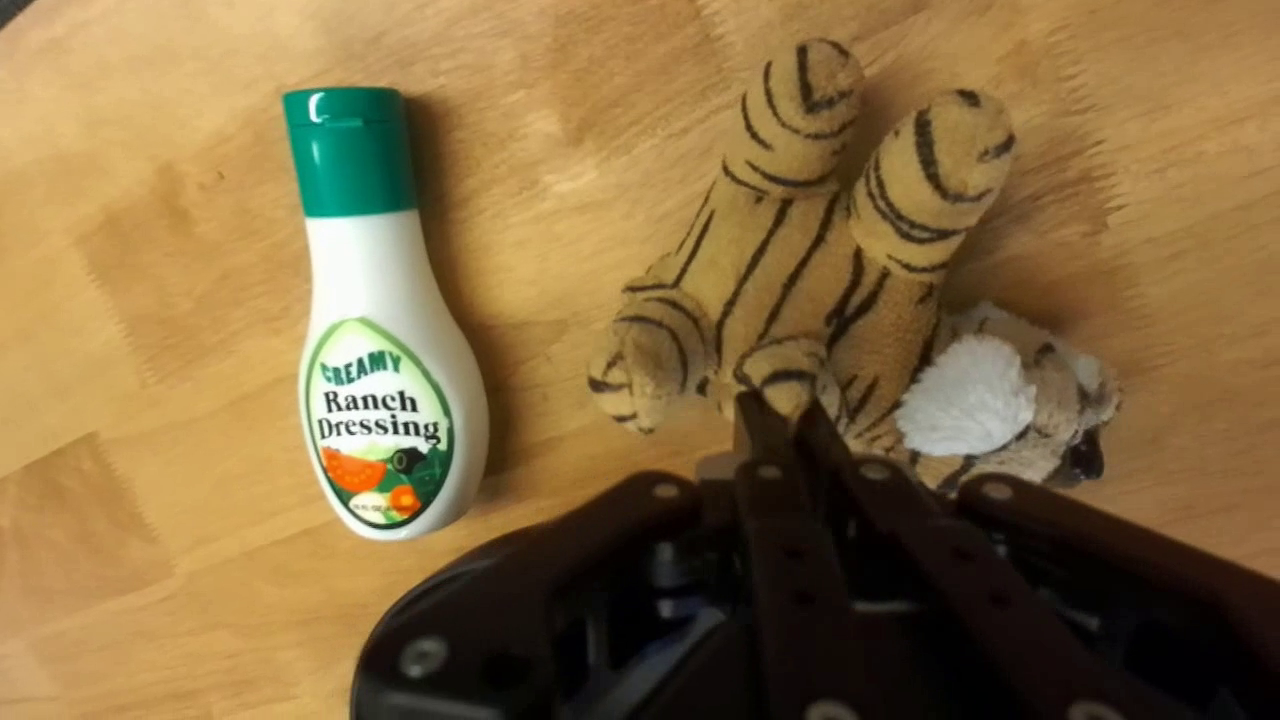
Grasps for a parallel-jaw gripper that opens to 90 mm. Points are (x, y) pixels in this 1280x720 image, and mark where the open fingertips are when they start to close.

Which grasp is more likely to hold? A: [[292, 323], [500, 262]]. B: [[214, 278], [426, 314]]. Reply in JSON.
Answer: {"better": "A", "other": "finger_hits_object"}

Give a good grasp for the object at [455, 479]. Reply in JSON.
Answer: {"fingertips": [[305, 303], [529, 343]]}

